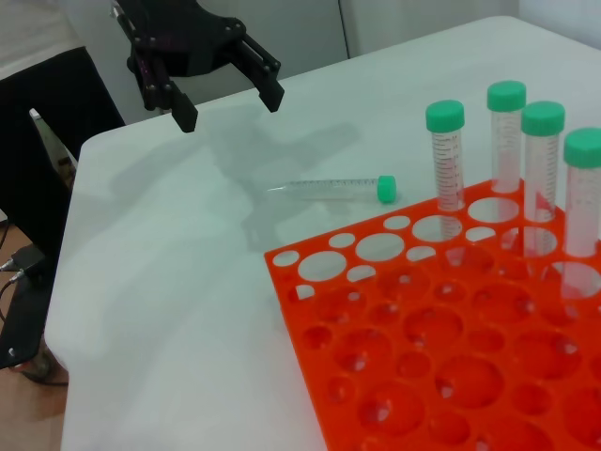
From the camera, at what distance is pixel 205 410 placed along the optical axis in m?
0.337

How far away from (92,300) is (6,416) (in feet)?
3.762

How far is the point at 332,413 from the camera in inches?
9.59

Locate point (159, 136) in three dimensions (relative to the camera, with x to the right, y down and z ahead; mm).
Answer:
(-177, -109, 684)

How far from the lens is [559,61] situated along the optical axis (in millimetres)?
654

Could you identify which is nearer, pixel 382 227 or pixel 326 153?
pixel 382 227

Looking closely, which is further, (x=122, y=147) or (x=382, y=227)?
(x=122, y=147)

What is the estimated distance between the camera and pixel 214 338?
38.5 cm

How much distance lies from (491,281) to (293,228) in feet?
0.709

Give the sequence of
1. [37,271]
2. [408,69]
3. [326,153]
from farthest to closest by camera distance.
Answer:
[37,271] > [408,69] > [326,153]

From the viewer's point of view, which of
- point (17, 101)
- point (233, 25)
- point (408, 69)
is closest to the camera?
point (233, 25)

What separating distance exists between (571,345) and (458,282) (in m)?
0.058

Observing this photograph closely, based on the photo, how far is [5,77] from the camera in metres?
1.162

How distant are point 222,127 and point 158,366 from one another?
0.368 meters

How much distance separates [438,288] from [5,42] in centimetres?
115.0

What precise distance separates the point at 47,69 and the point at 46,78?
18mm

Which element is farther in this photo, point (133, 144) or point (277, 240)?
point (133, 144)

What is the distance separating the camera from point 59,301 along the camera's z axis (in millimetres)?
451

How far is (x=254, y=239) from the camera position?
1.553ft

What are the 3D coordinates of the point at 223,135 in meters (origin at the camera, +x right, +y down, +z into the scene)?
(-0.095, -0.105, 0.654)

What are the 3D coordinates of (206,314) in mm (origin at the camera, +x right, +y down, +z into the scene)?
(-72, 62, 407)

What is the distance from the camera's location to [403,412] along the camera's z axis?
24.5 centimetres

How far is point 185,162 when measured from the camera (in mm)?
617
